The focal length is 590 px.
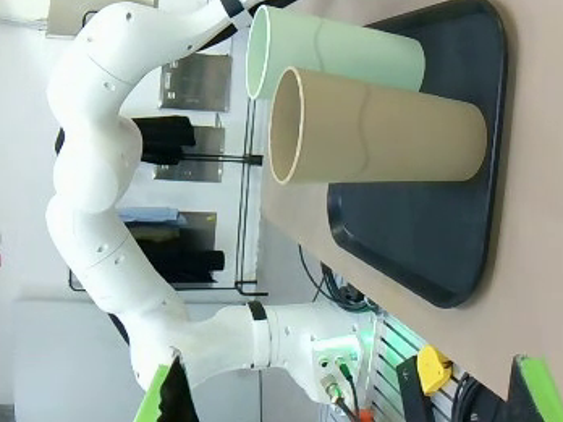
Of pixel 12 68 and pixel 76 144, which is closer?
pixel 76 144

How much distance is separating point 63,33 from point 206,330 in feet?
12.110

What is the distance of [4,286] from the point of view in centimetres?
414.8

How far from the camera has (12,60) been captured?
12.842 ft

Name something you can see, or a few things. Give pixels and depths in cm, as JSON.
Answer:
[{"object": "brown cup", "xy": [384, 139], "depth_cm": 40.9}]

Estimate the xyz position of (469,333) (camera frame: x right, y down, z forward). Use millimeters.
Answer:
(153, 101, 455)

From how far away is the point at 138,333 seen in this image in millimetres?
870

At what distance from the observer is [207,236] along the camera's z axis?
14.457ft

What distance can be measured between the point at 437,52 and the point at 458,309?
0.766 feet

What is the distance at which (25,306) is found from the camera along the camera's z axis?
4.173 meters

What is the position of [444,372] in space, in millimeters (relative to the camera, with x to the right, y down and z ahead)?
(213, 215, 736)

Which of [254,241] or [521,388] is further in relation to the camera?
[254,241]

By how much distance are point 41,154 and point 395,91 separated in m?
4.107

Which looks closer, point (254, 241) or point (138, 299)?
point (138, 299)

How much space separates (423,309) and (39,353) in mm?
4350

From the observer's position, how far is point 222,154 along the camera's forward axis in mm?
4334

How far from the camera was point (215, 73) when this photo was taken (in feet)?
14.011

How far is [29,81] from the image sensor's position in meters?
3.972
